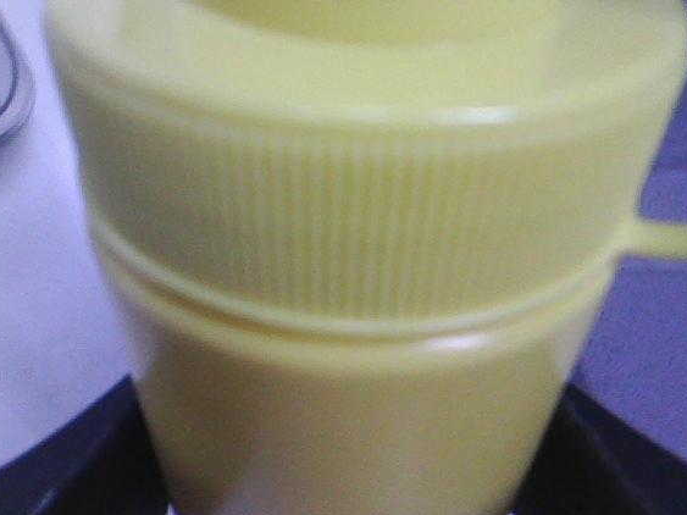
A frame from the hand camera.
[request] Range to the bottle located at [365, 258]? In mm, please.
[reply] 51 millimeters.
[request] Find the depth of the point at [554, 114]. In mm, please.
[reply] 115 millimeters.
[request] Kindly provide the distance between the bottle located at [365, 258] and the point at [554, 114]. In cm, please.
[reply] 7.9 centimeters.
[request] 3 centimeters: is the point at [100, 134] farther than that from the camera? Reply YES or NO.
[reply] YES.
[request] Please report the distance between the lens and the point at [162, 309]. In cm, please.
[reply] 5.8 centimeters.
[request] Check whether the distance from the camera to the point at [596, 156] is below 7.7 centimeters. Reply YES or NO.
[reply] NO.
